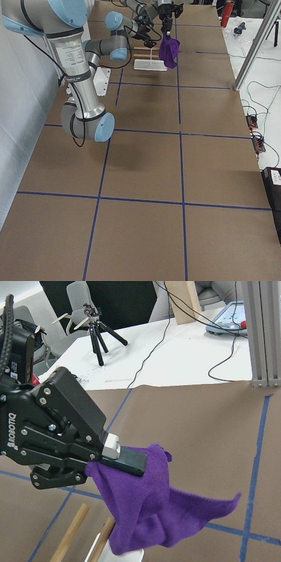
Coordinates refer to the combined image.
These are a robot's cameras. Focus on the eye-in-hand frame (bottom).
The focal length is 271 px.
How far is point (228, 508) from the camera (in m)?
0.224
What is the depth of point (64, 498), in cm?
68.5
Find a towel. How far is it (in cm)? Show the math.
Position in the image: (151, 506)
Edge pixels: (151, 445), (182, 540)
Size in pixels = √((182 - 151)² + (540 - 445)²) = 100 px
Physical size ≈ 8.6 cm
Depth = focal length · physical size / size in pixels = 271 · 8.6 / 100 = 23.3 cm
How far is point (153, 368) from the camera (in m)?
1.131
